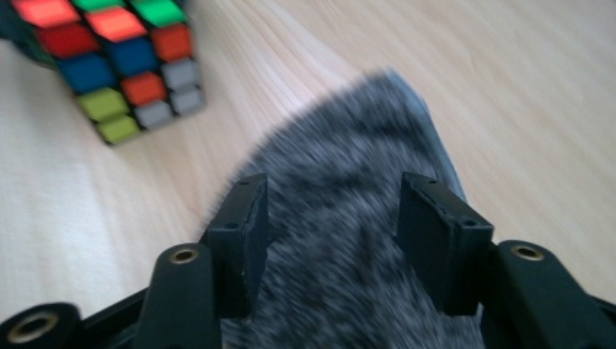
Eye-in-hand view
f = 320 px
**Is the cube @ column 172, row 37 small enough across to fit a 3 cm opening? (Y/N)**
Y.

